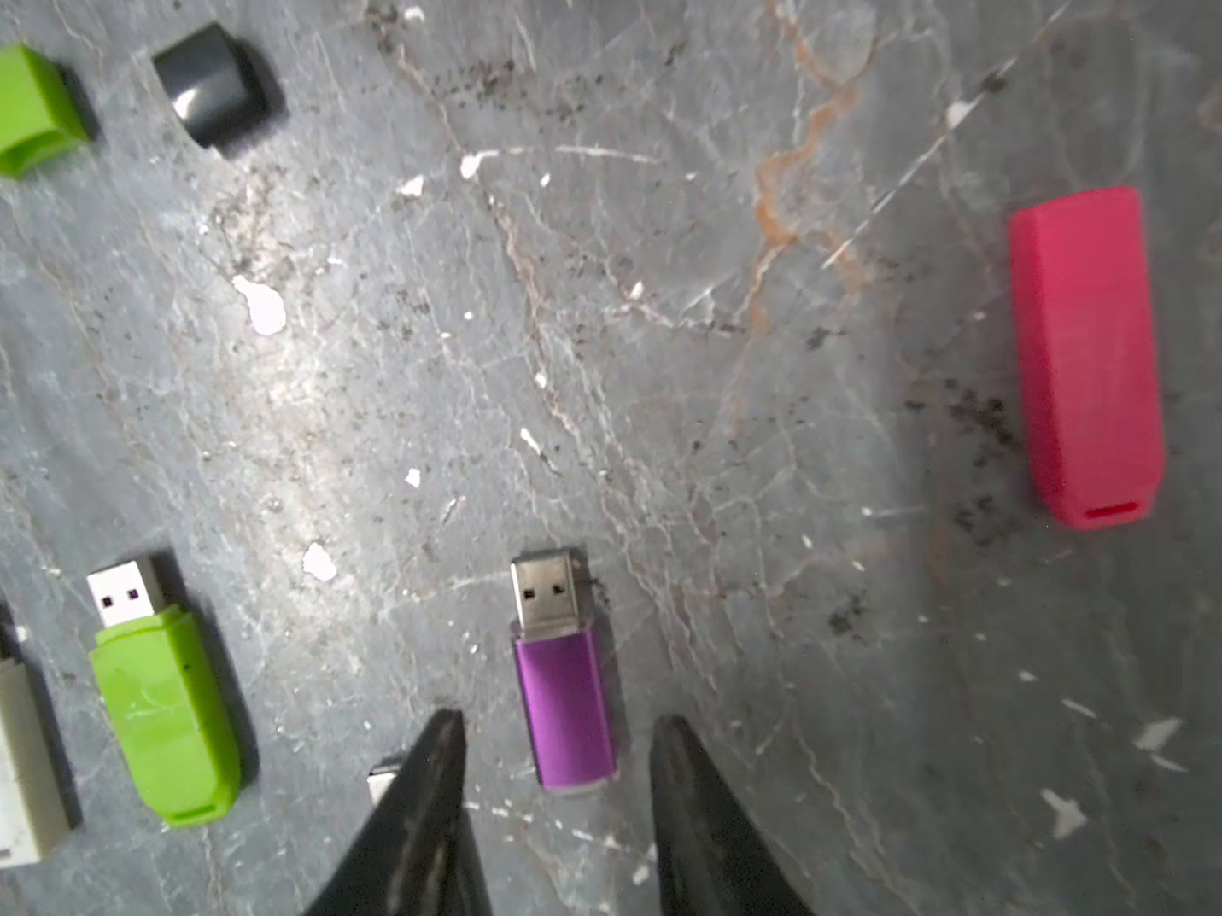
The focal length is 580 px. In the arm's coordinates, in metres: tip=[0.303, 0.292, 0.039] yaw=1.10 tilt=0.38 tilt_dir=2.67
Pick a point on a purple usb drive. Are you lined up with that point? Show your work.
Purple usb drive: pixel (558, 665)
Spot straight below the gripper: (571, 666)
Error right in the picture: about -0.002 m
Error up in the picture: about 0.000 m
Picture right, in the arm's axes = (cos(yaw), sin(yaw)) = (cos(1.10), sin(1.10)) = (0.454, 0.891)
Picture up, in the arm's axes = (-sin(yaw), cos(yaw)) = (-0.891, 0.454)
Move = error right * picture right + error up * picture up = -0.002 * (0.454, 0.891) + 0.000 * (-0.891, 0.454) = (-0.001, -0.002) m
Goal = tip + move = (0.303, 0.292) + (-0.001, -0.002) = (0.302, 0.290) m
Length of the move = sqrt((-0.001)^2 + (-0.002)^2) = 0.002 m
Lined up (within 0.02 m)? 0.002 < 0.02, so yes
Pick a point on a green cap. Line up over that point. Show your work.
Green cap: pixel (17, 118)
Spot straight below the gripper: (571, 666)
Error right in the picture: about -0.106 m
Error up in the picture: about 0.101 m
Picture right, in the arm's axes = (cos(yaw), sin(yaw)) = (cos(1.10), sin(1.10)) = (0.454, 0.891)
Picture up, in the arm's axes = (-sin(yaw), cos(yaw)) = (-0.891, 0.454)
Move = error right * picture right + error up * picture up = -0.106 * (0.454, 0.891) + 0.101 * (-0.891, 0.454) = (-0.138, -0.049) m
Goal = tip + move = (0.303, 0.292) + (-0.138, -0.049) = (0.165, 0.243) m
Length of the move = sqrt((-0.138)^2 + (-0.049)^2) = 0.146 m
Already lined up (within 0.02 m)? 0.146 >= 0.02, so no
